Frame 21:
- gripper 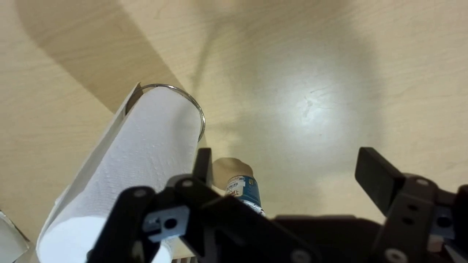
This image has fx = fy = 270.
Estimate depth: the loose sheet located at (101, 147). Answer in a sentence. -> The loose sheet located at (101, 147) has a depth from the camera of 32.9 centimetres.
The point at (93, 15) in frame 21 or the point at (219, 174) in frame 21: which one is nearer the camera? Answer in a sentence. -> Between the point at (93, 15) in frame 21 and the point at (219, 174) in frame 21, the one closer to the camera is the point at (93, 15) in frame 21.
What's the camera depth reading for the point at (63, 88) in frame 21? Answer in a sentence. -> In camera coordinates, the point at (63, 88) in frame 21 has a depth of 50.1 centimetres.
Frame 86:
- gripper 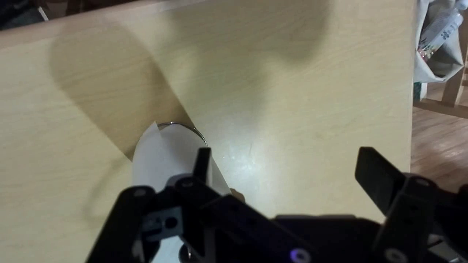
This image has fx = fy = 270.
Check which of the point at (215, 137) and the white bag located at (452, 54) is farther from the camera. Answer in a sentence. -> Of the point at (215, 137) and the white bag located at (452, 54), the more remote from the camera is the white bag located at (452, 54).
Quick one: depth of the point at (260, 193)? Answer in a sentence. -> The point at (260, 193) lies at roughly 66.9 centimetres from the camera.
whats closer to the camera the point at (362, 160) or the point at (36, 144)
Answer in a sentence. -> Between the point at (362, 160) and the point at (36, 144), the one more in the foreground is the point at (362, 160).
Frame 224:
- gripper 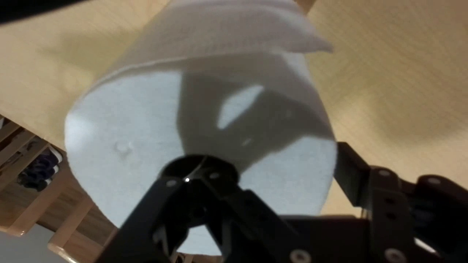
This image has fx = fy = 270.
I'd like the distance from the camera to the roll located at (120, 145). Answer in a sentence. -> Measured from the camera, the roll located at (120, 145) is 13.7 centimetres away.
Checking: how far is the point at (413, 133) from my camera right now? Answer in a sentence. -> Measured from the camera, the point at (413, 133) is 43.0 centimetres away.
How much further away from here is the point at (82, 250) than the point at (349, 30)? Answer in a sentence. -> The point at (82, 250) is more remote from the camera than the point at (349, 30) by 30.4 centimetres.
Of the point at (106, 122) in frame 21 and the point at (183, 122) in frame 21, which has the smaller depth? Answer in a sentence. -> Of the point at (106, 122) in frame 21 and the point at (183, 122) in frame 21, the lower depth value goes to the point at (183, 122) in frame 21.
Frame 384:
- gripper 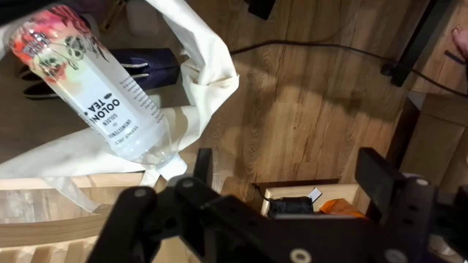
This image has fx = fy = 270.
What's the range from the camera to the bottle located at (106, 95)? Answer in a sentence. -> Looking through the camera, the bottle located at (106, 95) is about 26.5 centimetres away.
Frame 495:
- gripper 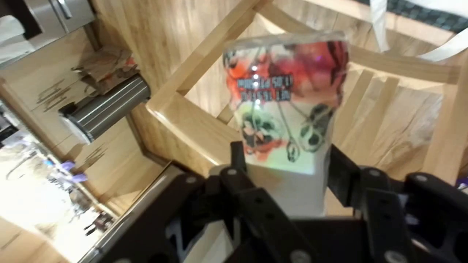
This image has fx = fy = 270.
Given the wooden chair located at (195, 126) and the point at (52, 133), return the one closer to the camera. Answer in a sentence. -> The nearer to the camera, of the wooden chair located at (195, 126) and the point at (52, 133), is the wooden chair located at (195, 126).
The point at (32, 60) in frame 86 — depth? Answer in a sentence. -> The camera sees the point at (32, 60) in frame 86 at a depth of 46.1 centimetres.
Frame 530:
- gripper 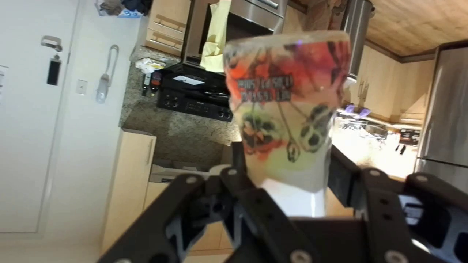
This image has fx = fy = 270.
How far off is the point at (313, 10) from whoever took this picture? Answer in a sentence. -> In this image, the depth of the point at (313, 10) is roughly 209.2 centimetres.
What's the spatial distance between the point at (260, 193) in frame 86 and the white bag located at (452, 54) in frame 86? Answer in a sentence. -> The direct distance between the point at (260, 193) in frame 86 and the white bag located at (452, 54) in frame 86 works out to 70.9 centimetres.
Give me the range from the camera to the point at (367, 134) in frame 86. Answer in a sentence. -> From the lens, the point at (367, 134) in frame 86 is about 69.3 centimetres away.
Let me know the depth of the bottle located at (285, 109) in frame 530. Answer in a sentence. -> The bottle located at (285, 109) in frame 530 is at a depth of 11.8 centimetres.
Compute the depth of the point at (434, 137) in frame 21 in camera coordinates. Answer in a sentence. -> Looking through the camera, the point at (434, 137) in frame 21 is about 51.7 centimetres away.
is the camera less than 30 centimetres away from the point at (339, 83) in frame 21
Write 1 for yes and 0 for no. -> 0
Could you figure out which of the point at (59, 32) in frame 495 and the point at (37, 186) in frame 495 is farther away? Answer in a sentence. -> Comparing the point at (59, 32) in frame 495 with the point at (37, 186) in frame 495, the object at greater depth is the point at (37, 186) in frame 495.
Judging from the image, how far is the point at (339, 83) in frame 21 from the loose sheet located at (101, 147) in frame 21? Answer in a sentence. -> The real-world distance between the point at (339, 83) in frame 21 and the loose sheet located at (101, 147) in frame 21 is approximately 38.6 centimetres.
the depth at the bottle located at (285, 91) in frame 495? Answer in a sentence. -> The bottle located at (285, 91) in frame 495 has a depth from the camera of 11.5 centimetres.
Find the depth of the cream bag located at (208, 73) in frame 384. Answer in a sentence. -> As far as I can tell, the cream bag located at (208, 73) in frame 384 is 31.5 centimetres from the camera.
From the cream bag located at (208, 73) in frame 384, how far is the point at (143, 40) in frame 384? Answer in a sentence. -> The distance separating the cream bag located at (208, 73) in frame 384 and the point at (143, 40) in frame 384 is roughly 18.5 centimetres.
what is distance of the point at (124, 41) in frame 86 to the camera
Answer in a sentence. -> The scene depth at the point at (124, 41) in frame 86 is 48.6 centimetres.
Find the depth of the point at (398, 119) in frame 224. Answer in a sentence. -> The point at (398, 119) in frame 224 is at a depth of 42.1 centimetres.
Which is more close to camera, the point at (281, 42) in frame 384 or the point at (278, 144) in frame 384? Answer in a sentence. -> Of the point at (281, 42) in frame 384 and the point at (278, 144) in frame 384, nearest the camera position is the point at (281, 42) in frame 384.
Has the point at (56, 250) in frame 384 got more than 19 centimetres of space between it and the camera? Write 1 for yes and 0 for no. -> 1
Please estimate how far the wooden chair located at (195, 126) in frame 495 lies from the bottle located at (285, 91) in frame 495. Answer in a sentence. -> Between the wooden chair located at (195, 126) in frame 495 and the bottle located at (285, 91) in frame 495, the distance is 36.2 centimetres.
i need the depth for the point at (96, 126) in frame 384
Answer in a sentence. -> Along the camera's viewing axis, the point at (96, 126) in frame 384 is 27.4 centimetres out.
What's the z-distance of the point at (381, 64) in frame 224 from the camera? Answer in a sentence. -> The distance from the camera to the point at (381, 64) in frame 224 is 37.9 centimetres.
